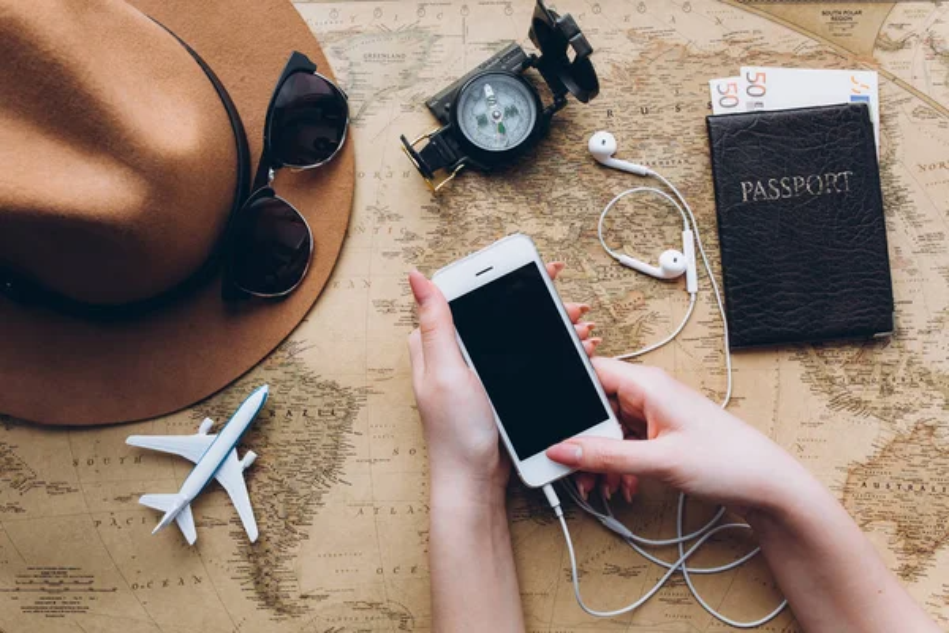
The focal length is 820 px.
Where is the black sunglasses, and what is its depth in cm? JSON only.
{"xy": [266, 214], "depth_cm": 44.6}
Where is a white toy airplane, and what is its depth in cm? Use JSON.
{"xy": [207, 467], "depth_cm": 45.6}
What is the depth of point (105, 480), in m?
0.469
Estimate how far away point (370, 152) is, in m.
0.483
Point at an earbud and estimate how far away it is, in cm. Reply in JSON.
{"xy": [665, 266], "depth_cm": 47.0}
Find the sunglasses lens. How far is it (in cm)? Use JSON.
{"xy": [269, 247], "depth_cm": 44.9}
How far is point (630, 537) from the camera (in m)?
0.463
